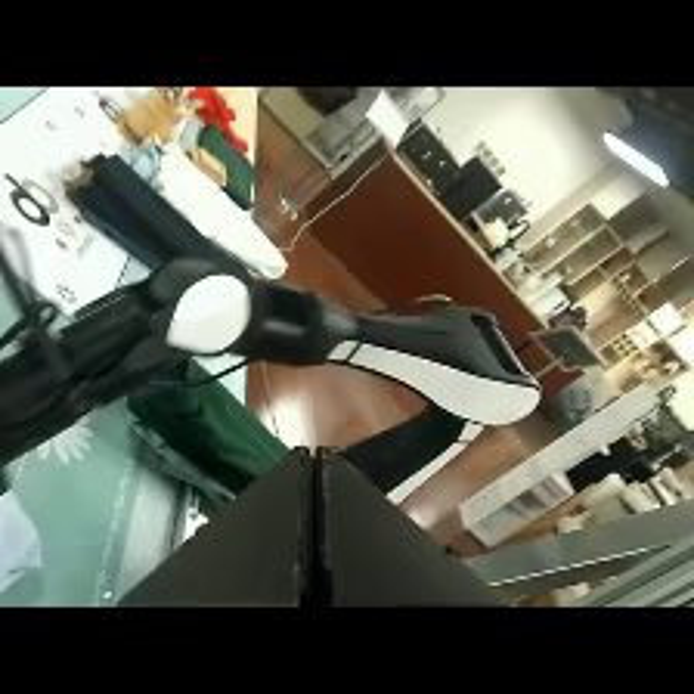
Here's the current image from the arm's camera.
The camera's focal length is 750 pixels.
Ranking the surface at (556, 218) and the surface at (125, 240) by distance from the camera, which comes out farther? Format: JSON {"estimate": "surface at (556, 218)"}
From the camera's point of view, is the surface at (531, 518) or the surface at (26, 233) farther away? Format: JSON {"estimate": "surface at (531, 518)"}
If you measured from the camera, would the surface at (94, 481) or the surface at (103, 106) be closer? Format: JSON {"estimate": "surface at (94, 481)"}
